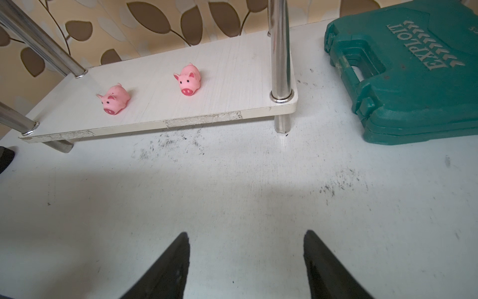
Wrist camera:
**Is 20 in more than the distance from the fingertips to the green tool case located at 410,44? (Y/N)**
Y

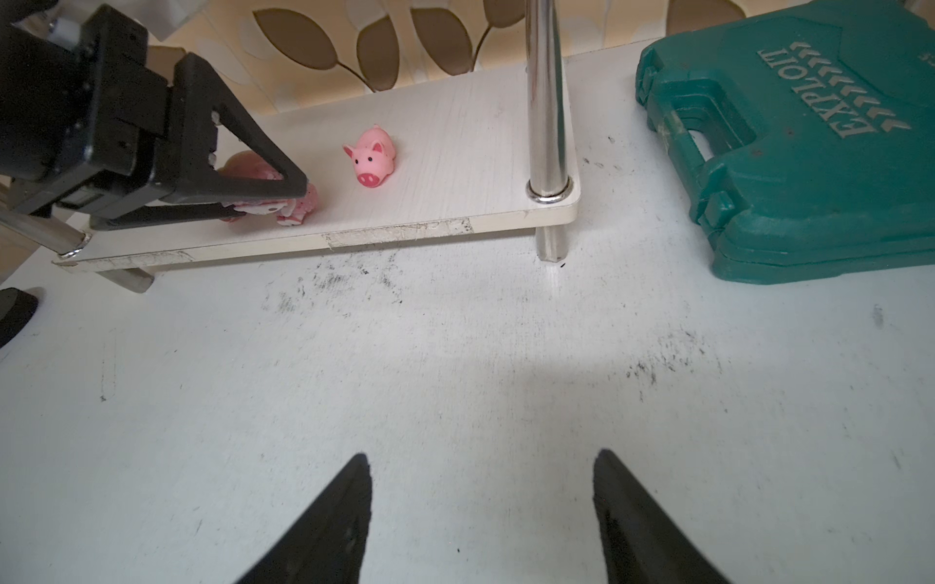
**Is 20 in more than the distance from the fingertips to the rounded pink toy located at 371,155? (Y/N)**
Y

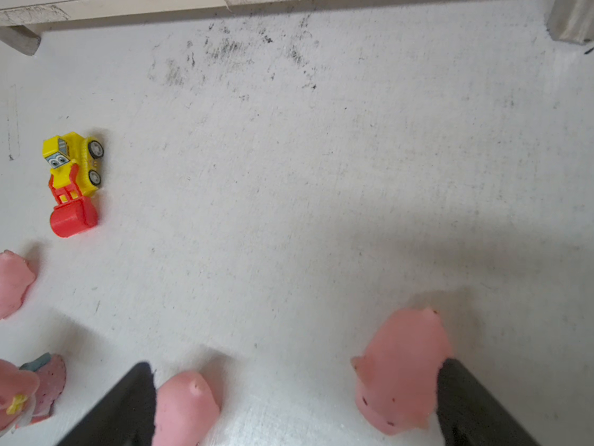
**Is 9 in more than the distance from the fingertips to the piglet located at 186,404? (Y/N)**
Y

